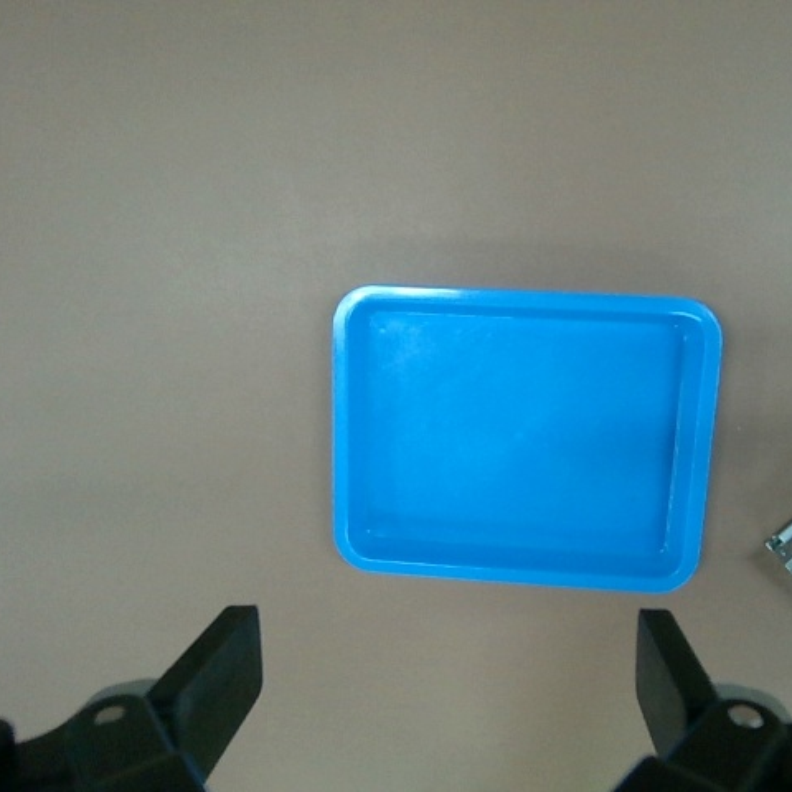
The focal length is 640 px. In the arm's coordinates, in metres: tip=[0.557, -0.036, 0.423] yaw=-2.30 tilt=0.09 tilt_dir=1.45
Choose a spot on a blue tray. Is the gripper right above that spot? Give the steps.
Blue tray: at (522, 433)
Going straight down, the gripper lands at: (510, 406)
Offset right in the picture ~ 0.010 m
Offset up in the picture ~ -0.025 m
Picture right, in the arm's axes = (cos(yaw), sin(yaw)) = (cos(-2.30), sin(-2.30)) = (-0.666, -0.746)
Picture up, in the arm's axes = (-sin(yaw), cos(yaw)) = (0.746, -0.666)
Move = offset right * picture right + offset up * picture up = 0.010 * (-0.666, -0.746) + (-0.025) * (0.746, -0.666) = (-0.025, 0.009) m
Target = tip + move = (0.557, -0.036) + (-0.025, 0.009) = (0.532, -0.027) m
Distance to move = sqrt((-0.025)**2 + 0.009**2) = 0.027 m
Lined up (within 0.02 m)? 0.027 >= 0.02, so no
